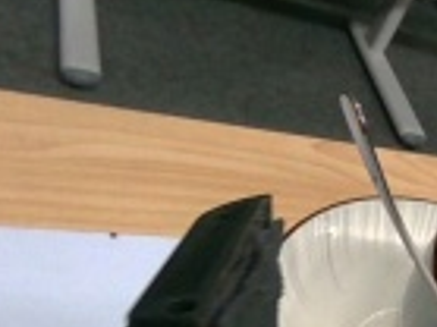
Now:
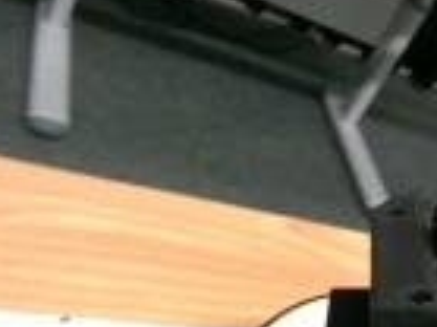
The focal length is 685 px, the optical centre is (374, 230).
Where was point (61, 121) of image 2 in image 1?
[93, 70]
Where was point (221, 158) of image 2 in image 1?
[252, 97]
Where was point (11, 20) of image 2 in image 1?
out of view
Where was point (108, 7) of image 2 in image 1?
out of view
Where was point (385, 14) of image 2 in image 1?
out of view
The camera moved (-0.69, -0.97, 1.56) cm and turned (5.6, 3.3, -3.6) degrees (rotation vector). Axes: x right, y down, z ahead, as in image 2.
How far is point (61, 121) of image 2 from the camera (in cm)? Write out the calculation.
Same point in image 1: (93, 70)
Lens distortion: small
With the camera's turn undone = (93, 70) rotated by (-5.6, -3.3, 3.6) degrees = (60, 118)
Shift in y = 118 - 121 = -3 px, too small to triangulate
Estimated depth ~ 124.5 cm
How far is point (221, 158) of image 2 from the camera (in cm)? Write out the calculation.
Same point in image 1: (252, 97)
Lens distortion: small
With the camera's turn undone = (252, 97) rotated by (-5.6, -3.3, 3.6) degrees = (219, 156)
Shift in x = 219 - 221 = -2 px, too small to triangulate
Estimated depth ~ 149.0 cm
